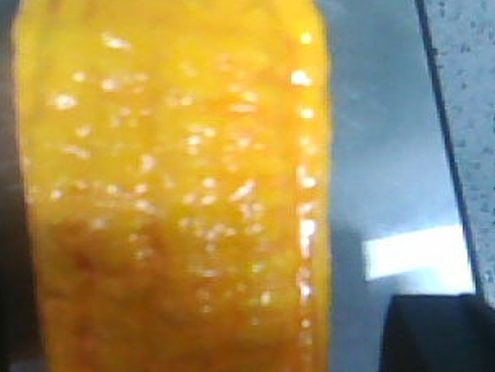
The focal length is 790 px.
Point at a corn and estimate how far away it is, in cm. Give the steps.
Location: (172, 67)
Edge pixels: (33, 251), (328, 242)
Size in pixels = sqrt((328 - 33)**2 + (251 - 242)**2) = 295 px
True size ~ 3.8 cm
Distance = focal length * true size / size in pixels = 790 * 3.8 / 295 = 10.2 cm
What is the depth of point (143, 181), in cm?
9.6
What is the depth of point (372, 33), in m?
0.150
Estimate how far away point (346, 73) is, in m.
0.148
